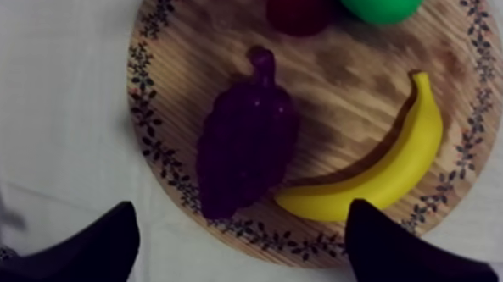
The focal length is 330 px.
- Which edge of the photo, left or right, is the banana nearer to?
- Right.
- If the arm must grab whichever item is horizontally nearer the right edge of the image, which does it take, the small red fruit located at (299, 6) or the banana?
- The banana.
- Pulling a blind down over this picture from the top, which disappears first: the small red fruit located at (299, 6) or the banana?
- The small red fruit.
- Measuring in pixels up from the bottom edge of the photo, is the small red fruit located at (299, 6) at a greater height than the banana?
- Yes.
